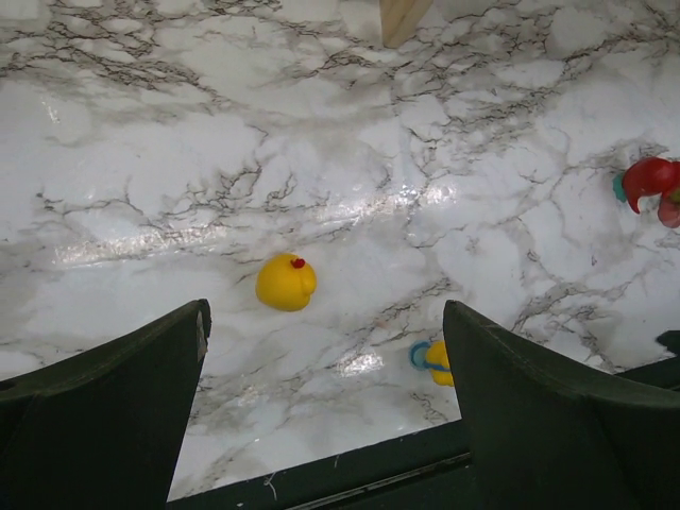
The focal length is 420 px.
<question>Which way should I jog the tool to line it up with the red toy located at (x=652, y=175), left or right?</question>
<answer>For the red toy located at (x=652, y=175), it's right.</answer>
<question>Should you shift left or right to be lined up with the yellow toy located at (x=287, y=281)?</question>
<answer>Left, that's it.</answer>
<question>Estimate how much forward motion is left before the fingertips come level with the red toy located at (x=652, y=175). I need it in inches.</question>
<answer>Looks like 8.1 inches.</answer>
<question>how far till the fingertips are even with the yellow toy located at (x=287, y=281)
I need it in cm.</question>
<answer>Roughly 7.6 centimetres ahead of the tips.</answer>
